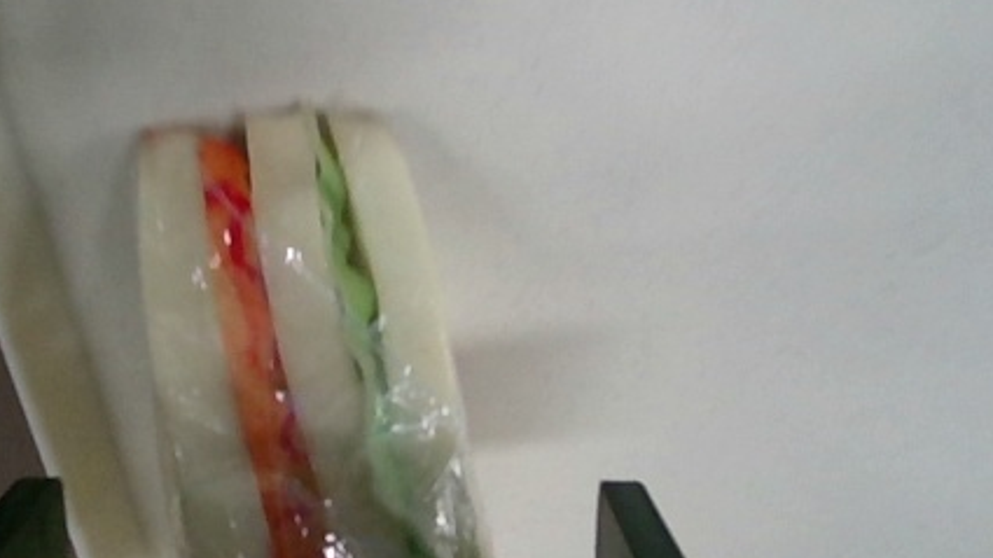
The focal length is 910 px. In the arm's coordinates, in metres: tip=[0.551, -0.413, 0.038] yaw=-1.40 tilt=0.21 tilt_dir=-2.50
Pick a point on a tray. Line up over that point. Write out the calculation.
Tray: pixel (776, 54)
Spot straight below the gripper: (338, 493)
Offset right in the picture ≈ 0.090 m
Offset up in the picture ≈ 0.071 m
Picture right, in the arm's axes = (cos(yaw), sin(yaw)) = (cos(-1.40), sin(-1.40)) = (0.170, -0.985)
Picture up, in the arm's axes = (-sin(yaw), cos(yaw)) = (0.985, 0.170)
Move = offset right × picture right + offset up × picture up = 0.090 × (0.170, -0.985) + 0.071 × (0.985, 0.170) = (0.085, -0.077) m
Goal = tip + move = (0.551, -0.413) + (0.085, -0.077) = (0.636, -0.490) m
Length of the move = √(0.085² + (-0.077)²) = 0.115 m
Already lined up (within 0.02 m)? 0.115 ≥ 0.02, so no
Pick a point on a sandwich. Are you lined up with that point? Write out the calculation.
Sandwich: pixel (318, 428)
Spot straight below the gripper: (338, 493)
Offset right in the picture ≈ -0.002 m
Offset up in the picture ≈ 0.023 m
Picture right, in the arm's axes = (cos(yaw), sin(yaw)) = (cos(-1.40), sin(-1.40)) = (0.170, -0.985)
Picture up, in the arm's axes = (-sin(yaw), cos(yaw)) = (0.985, 0.170)
Move = offset right × picture right + offset up × picture up = -0.002 × (0.170, -0.985) + 0.023 × (0.985, 0.170) = (0.022, 0.006) m
Goal = tip + move = (0.551, -0.413) + (0.022, 0.006) = (0.573, -0.407) m
Length of the move = √(0.022² + 0.006²) = 0.023 m
Lined up (within 0.02 m)? 0.023 ≥ 0.02, so no
